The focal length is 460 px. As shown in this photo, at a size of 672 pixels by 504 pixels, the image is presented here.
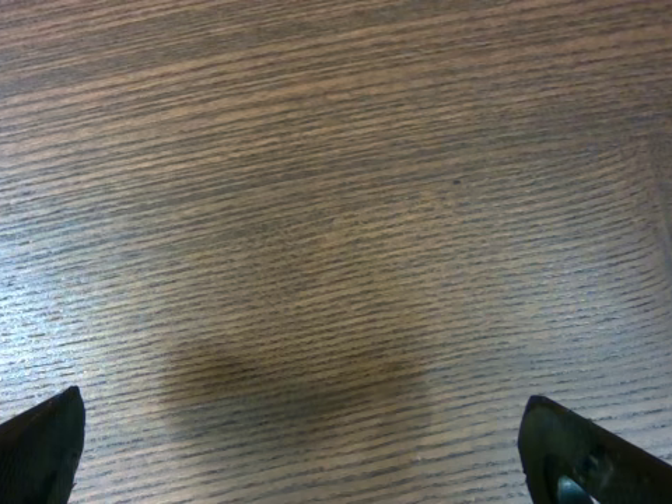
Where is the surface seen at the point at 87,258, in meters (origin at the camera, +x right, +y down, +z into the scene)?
(-0.067, 0.002, 0.118)

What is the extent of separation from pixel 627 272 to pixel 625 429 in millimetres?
42

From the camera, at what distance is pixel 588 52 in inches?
5.18

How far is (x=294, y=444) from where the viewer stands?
0.392 feet

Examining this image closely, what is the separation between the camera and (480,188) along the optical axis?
127 mm

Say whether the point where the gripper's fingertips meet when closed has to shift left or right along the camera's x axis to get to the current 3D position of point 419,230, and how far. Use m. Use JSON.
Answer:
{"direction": "right", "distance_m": 0.030}

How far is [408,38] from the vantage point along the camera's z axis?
0.419ft

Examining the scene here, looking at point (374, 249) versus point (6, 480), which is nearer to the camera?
point (6, 480)

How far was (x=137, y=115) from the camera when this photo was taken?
121 millimetres

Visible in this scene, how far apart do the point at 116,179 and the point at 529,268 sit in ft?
0.38

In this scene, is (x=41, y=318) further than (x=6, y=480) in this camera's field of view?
Yes

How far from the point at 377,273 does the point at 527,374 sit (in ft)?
0.16

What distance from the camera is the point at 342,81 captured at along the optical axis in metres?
0.13

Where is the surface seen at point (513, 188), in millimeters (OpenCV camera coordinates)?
(48, -17, 128)

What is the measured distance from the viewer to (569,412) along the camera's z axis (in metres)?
0.09

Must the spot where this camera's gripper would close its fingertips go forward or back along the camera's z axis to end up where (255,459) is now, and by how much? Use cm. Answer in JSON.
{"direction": "forward", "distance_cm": 2.4}

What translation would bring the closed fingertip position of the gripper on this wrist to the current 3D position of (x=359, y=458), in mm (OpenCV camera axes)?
(13, 20, 26)

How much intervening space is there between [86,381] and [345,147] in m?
0.09

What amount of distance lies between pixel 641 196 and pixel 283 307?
10.3cm

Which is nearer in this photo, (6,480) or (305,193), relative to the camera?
(6,480)

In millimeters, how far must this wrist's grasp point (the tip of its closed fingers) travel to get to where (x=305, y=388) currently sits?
26

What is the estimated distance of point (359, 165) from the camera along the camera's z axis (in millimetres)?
125

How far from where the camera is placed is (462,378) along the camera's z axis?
124mm

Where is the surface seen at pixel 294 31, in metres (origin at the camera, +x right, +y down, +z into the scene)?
(-0.012, -0.061, 0.125)
